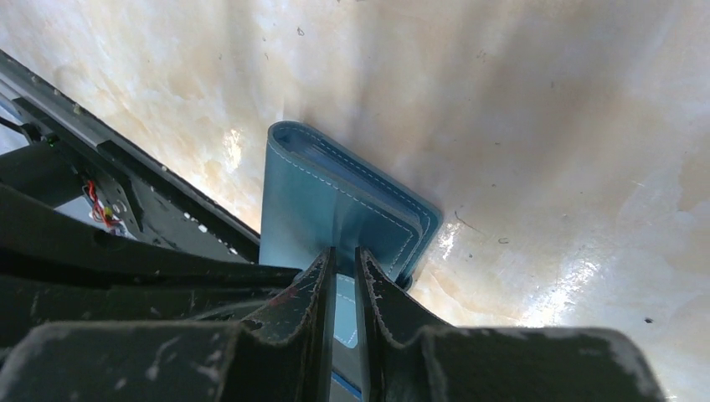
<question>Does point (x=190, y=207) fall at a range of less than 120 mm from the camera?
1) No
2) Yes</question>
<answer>1</answer>
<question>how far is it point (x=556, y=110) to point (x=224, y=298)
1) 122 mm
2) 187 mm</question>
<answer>1</answer>
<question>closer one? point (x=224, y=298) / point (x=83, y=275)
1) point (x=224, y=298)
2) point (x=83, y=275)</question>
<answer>2</answer>
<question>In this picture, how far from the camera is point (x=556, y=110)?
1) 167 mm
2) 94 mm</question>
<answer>2</answer>
